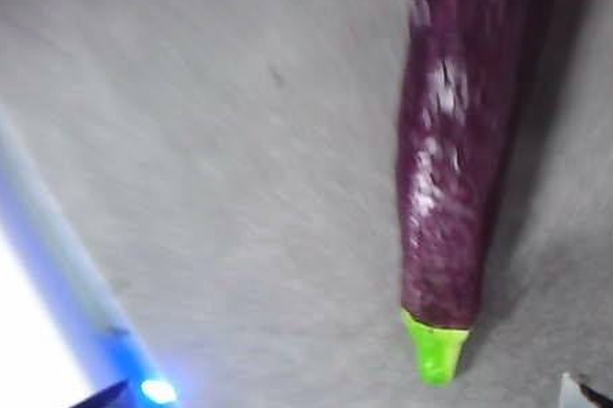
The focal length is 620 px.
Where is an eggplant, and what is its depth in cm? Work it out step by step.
Location: (456, 158)
Edge pixels: (397, 151), (501, 170)
Size in the image = √((501 - 397)² + (170 - 151)²) = 106 px
Real size ≈ 3.4 cm
Depth = focal length × real size / size in the image = 620 × 3.4 / 106 = 19.9 cm
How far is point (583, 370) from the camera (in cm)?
21.3
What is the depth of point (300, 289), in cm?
23.9
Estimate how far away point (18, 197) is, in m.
0.277
